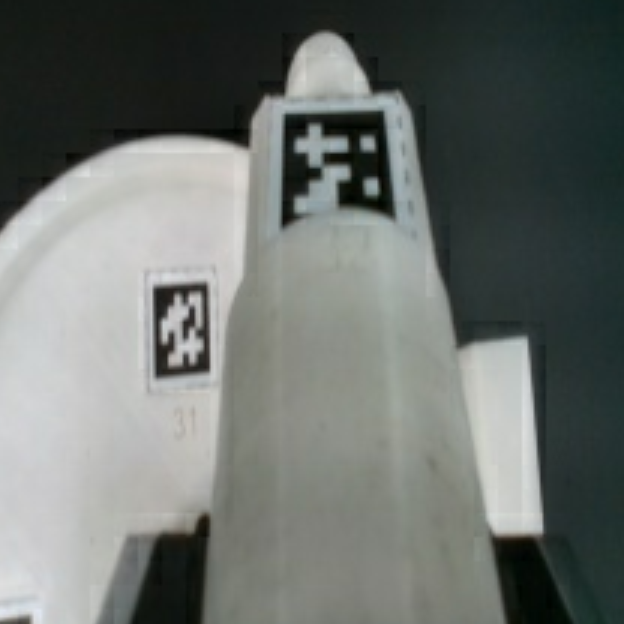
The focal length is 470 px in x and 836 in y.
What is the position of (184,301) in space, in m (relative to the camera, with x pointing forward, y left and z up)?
(0.176, 0.047, 0.002)

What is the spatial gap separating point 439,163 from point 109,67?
0.14m

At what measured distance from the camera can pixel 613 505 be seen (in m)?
0.20

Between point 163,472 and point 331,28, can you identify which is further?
point 331,28

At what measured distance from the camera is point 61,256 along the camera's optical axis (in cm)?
17.1

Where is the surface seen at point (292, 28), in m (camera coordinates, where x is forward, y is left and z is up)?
(0.197, 0.008, 0.066)

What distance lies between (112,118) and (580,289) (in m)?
0.20

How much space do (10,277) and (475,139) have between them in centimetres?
18.3

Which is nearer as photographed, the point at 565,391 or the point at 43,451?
the point at 43,451

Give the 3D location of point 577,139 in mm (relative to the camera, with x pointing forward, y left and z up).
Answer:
(209, -116, 42)

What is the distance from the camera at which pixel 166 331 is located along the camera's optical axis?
0.17 meters

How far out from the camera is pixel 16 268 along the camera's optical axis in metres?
0.17

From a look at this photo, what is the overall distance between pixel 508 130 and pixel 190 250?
13.7cm

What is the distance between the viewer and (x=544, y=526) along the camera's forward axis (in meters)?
0.19

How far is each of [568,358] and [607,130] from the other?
6.2 centimetres

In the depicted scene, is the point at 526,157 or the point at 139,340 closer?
the point at 139,340

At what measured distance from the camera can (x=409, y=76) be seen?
0.20 metres

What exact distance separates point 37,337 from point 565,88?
0.22 meters

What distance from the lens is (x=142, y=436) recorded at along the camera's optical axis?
0.556 feet

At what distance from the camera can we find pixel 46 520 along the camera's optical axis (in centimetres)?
16.3

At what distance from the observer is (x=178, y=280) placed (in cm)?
17.6
